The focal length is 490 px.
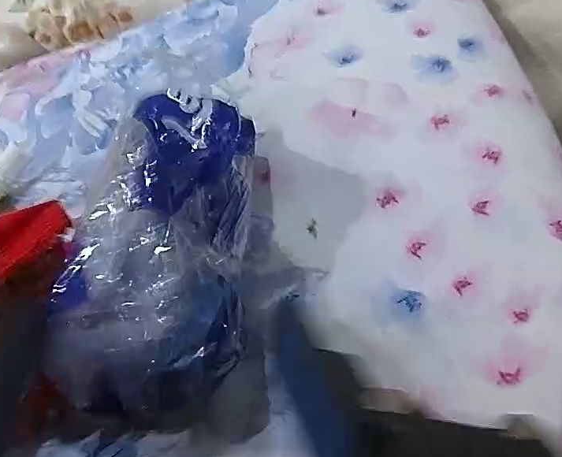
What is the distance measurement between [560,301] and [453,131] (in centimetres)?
6.5

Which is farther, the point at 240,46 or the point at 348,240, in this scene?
the point at 240,46

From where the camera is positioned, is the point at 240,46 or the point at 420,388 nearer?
the point at 420,388

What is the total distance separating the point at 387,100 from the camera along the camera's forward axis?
0.550 ft

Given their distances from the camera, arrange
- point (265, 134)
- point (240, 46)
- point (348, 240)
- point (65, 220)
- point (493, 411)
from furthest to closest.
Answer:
point (240, 46) > point (265, 134) > point (348, 240) > point (65, 220) > point (493, 411)

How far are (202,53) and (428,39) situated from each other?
0.11m

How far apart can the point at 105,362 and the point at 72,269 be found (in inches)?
0.96

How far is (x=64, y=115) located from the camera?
245 mm

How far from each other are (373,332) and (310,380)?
0.03m

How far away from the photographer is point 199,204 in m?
0.12

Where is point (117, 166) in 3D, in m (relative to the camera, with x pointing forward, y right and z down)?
(0.124, -0.043, -0.016)

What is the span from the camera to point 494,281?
0.397 ft

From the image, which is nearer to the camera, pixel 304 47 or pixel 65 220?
pixel 65 220

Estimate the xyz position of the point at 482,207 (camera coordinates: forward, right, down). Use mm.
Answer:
(133, 60, -5)

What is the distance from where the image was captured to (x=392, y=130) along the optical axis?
0.16 meters

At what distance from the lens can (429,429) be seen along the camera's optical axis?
79mm

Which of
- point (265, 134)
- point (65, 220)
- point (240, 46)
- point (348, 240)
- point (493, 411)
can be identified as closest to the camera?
point (493, 411)

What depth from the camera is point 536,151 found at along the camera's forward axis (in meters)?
0.14

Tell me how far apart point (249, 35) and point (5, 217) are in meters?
0.15

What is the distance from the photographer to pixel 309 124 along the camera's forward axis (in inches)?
6.90

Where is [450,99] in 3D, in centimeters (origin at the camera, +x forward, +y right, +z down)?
(15.8, 6.1, -4.2)

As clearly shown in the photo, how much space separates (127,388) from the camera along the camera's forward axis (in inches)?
4.33

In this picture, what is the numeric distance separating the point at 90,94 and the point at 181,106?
138 mm
